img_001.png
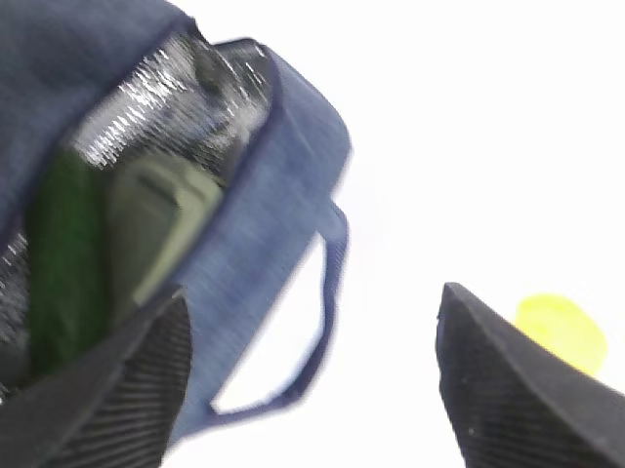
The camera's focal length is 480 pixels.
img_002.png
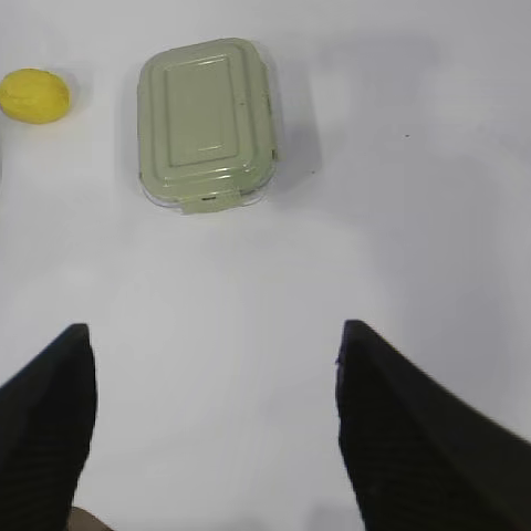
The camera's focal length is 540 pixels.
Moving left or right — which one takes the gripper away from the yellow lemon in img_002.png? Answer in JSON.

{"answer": "right"}

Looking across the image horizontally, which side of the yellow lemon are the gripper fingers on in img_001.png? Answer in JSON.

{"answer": "left"}

